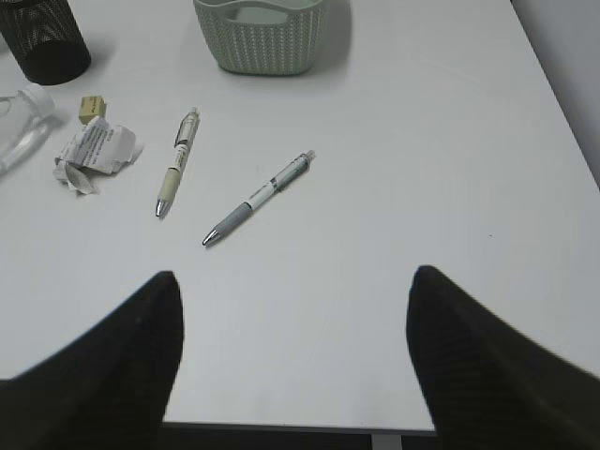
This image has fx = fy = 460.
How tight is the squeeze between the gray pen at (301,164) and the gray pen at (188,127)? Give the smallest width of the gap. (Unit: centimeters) 4.8 cm
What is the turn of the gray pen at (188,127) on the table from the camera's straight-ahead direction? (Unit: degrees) 7°
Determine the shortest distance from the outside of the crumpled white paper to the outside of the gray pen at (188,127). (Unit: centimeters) 3.5 cm
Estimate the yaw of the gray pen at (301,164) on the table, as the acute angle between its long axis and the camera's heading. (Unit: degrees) 43°
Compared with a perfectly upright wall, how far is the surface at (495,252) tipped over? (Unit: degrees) 90°
